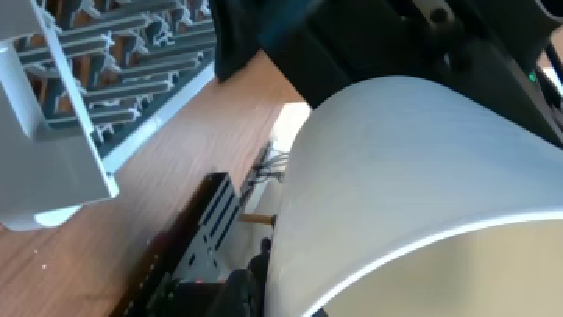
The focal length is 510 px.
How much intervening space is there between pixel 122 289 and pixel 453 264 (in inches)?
16.07

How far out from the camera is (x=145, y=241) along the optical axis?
0.51 metres

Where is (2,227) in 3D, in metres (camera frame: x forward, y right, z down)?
(0.348, -0.195, 0.048)

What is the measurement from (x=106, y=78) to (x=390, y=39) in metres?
0.33

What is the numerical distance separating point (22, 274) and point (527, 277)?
1.167 ft

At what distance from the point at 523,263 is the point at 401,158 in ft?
0.15

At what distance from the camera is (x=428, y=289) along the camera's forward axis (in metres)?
0.12

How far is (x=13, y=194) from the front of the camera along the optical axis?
1.074 ft

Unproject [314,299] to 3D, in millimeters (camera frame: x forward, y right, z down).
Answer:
(65, 4, 17)

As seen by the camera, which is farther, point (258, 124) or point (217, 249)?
point (258, 124)

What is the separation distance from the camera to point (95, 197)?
1.038 feet

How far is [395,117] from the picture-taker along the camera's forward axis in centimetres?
9.1

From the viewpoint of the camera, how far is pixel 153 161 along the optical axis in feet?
1.73

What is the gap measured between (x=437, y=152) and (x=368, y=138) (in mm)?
15

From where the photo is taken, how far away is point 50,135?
302mm

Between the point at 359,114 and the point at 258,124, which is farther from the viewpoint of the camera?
the point at 258,124

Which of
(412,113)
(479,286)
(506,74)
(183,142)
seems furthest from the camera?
(183,142)

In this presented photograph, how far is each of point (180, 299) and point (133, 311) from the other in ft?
0.15

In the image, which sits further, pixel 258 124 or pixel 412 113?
pixel 258 124

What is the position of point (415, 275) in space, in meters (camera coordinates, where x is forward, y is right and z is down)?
(0.119, 0.030, 0.026)

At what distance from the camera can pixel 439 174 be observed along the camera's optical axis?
67 millimetres

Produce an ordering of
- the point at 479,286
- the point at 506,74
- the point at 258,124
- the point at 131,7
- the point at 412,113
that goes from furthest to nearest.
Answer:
the point at 258,124 → the point at 131,7 → the point at 506,74 → the point at 479,286 → the point at 412,113

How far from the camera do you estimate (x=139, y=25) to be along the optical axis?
1.240 feet
